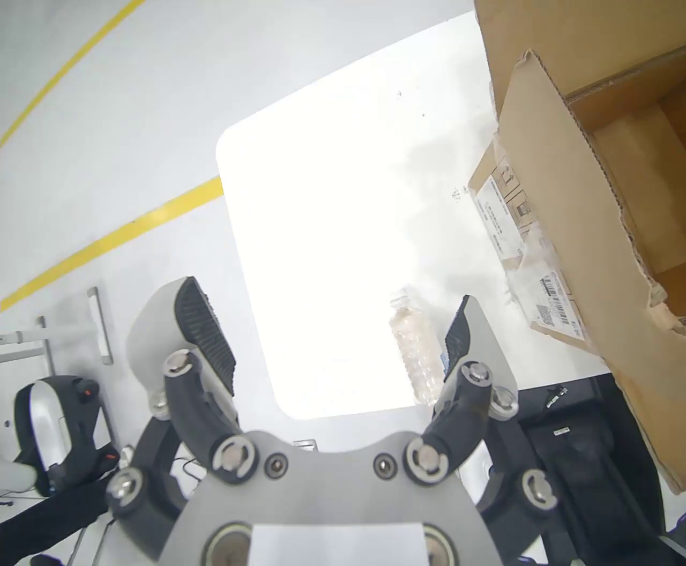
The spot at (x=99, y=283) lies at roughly 1.49 meters from the camera.
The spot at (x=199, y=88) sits 1.26 meters from the camera.
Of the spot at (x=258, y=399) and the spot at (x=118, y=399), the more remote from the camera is the spot at (x=118, y=399).
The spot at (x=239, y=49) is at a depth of 1.19 meters.
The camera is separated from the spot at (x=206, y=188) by 1.26 meters.
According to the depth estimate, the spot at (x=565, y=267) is 0.21 meters from the camera.
